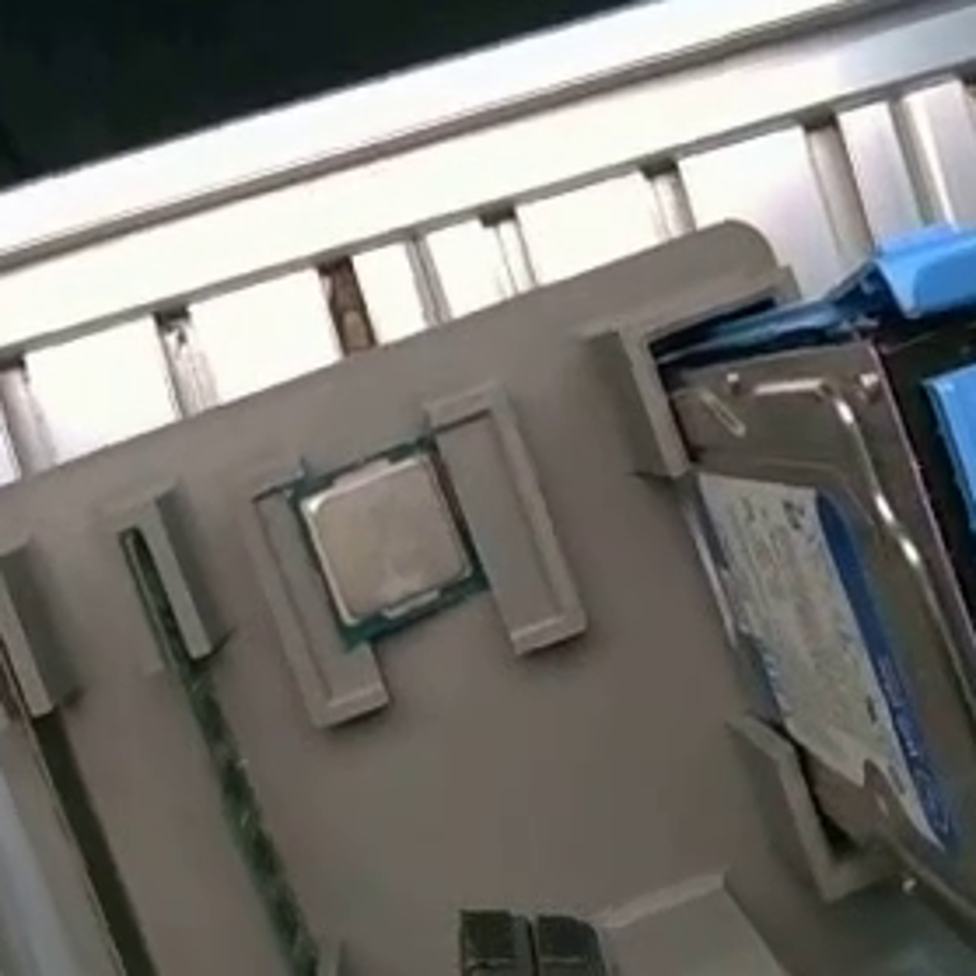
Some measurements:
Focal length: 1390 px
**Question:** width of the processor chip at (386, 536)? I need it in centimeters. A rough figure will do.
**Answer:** 3 cm or so.

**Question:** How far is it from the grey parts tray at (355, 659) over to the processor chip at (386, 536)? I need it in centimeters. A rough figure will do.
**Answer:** They're about 3 cm apart.

